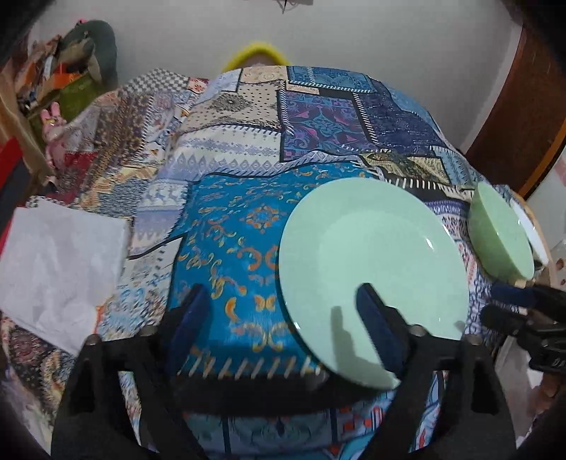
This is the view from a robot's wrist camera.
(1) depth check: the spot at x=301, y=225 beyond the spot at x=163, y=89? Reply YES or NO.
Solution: NO
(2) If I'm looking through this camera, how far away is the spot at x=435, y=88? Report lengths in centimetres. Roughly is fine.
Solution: Around 114 centimeters.
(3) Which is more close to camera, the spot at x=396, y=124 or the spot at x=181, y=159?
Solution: It looks like the spot at x=181, y=159 is nearer.
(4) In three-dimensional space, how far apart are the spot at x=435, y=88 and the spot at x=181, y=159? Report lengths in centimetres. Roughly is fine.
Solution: It comes to 189 centimeters.
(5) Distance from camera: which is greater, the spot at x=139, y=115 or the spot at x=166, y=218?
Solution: Looks like the spot at x=139, y=115.
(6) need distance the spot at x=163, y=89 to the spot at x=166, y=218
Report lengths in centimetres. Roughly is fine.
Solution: Best guess: 52 centimeters.
